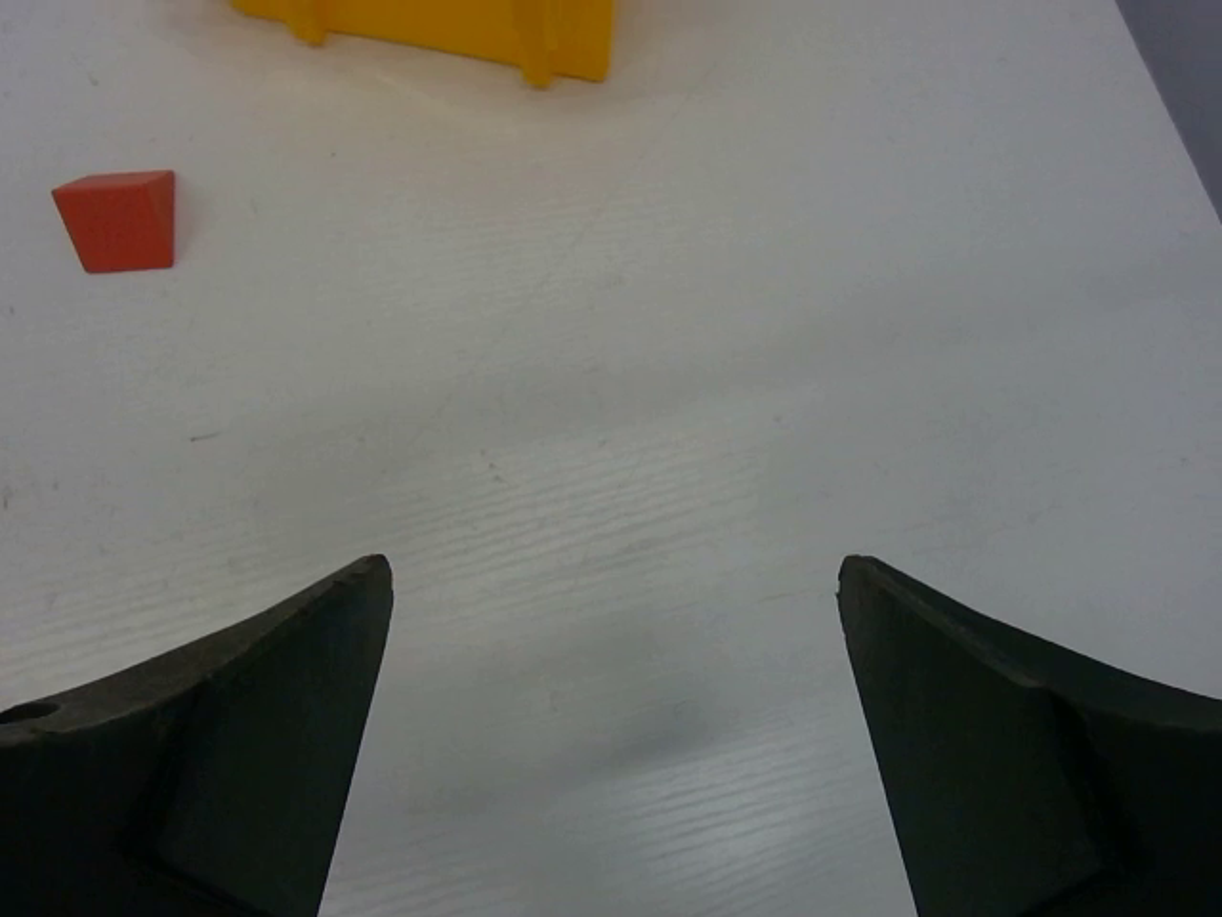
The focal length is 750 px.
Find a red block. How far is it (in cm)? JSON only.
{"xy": [117, 214], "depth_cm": 25.1}
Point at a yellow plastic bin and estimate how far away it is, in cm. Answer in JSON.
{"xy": [545, 37], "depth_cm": 26.1}
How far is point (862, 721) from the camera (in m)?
0.24
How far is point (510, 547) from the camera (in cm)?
24.6
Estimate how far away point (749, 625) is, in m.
0.24
